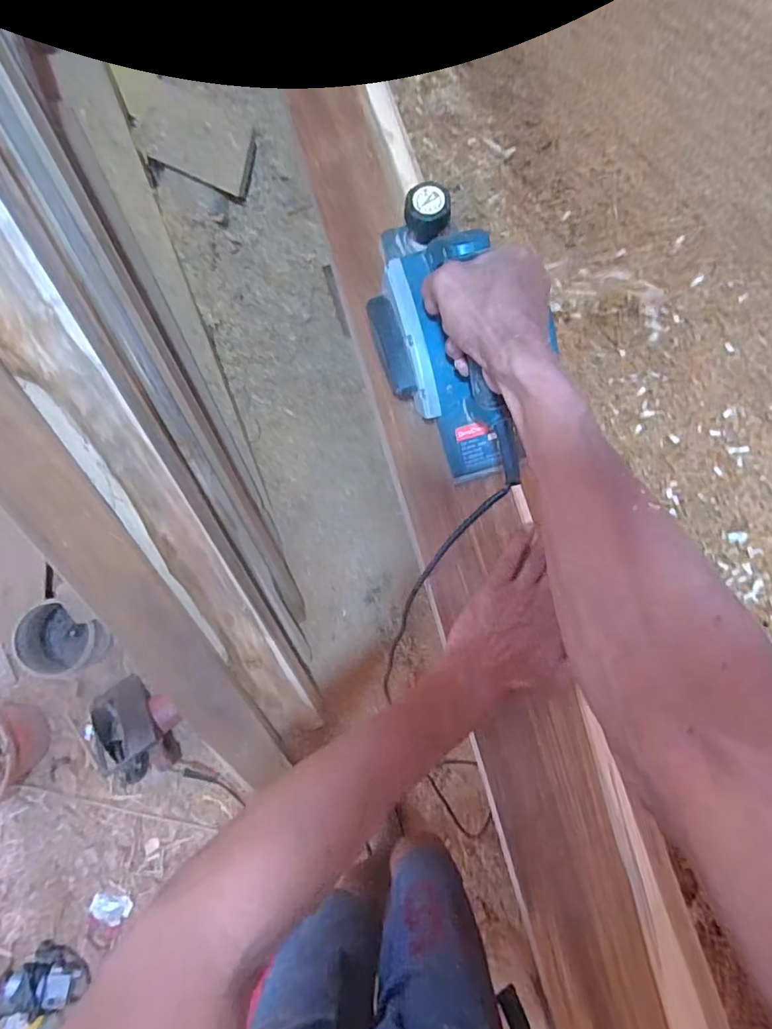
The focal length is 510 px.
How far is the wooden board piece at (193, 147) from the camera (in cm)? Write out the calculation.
Opposite edges: (136, 120), (251, 174)
True size: about 22.0 cm
Apparent size = sqrt((251 - 136)^2 + (174 - 120)^2) = 127 px
Distance = focal length * true size / apparent size = 510 * 22.0 / 127 = 88.3 cm
